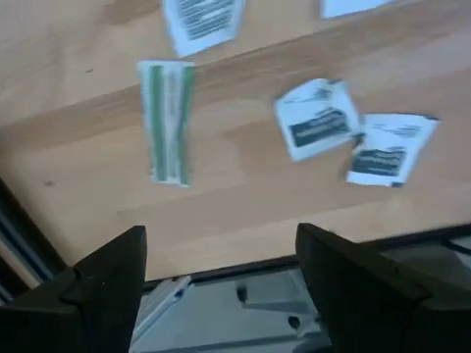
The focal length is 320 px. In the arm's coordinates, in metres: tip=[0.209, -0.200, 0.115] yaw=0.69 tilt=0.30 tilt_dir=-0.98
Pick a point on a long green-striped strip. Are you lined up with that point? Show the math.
Long green-striped strip: at (166, 121)
Going straight down, the gripper lands at: (211, 97)
Offset right in the picture ~ -0.030 m
Offset up in the picture ~ -0.016 m
Picture right, in the arm's axes = (cos(yaw), sin(yaw)) = (cos(0.69), sin(0.69)) = (0.771, 0.637)
Picture up, in the arm's axes = (-sin(yaw), cos(yaw)) = (-0.637, 0.771)
Move = offset right * picture right + offset up * picture up = -0.030 * (0.771, 0.637) + (-0.016) * (-0.637, 0.771) = (-0.013, -0.031) m
Goal = tip + move = (0.209, -0.200) + (-0.013, -0.031) = (0.196, -0.231) m
Length of the move = sqrt((-0.013)**2 + (-0.031)**2) = 0.034 m
Lined up (within 0.02 m)? 0.034 >= 0.02, so no
